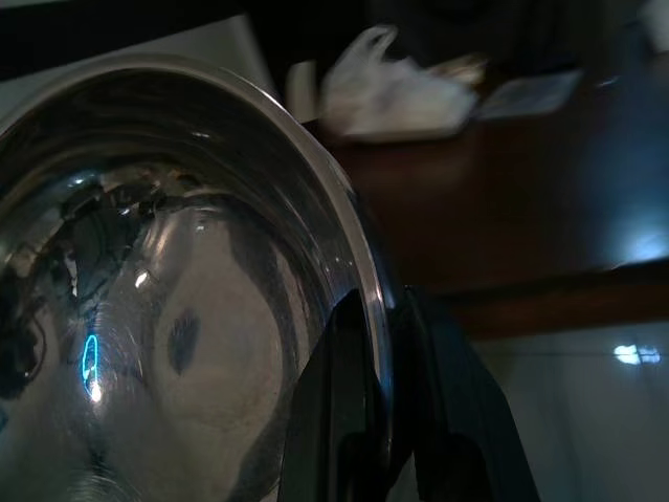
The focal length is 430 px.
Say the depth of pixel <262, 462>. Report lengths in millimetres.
123 millimetres
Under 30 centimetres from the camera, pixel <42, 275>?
yep
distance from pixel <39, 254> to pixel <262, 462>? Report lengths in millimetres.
109 millimetres
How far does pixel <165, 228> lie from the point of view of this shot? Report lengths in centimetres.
15.3 centimetres
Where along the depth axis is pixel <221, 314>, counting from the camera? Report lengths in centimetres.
13.8 centimetres
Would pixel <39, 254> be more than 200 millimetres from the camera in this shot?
nope
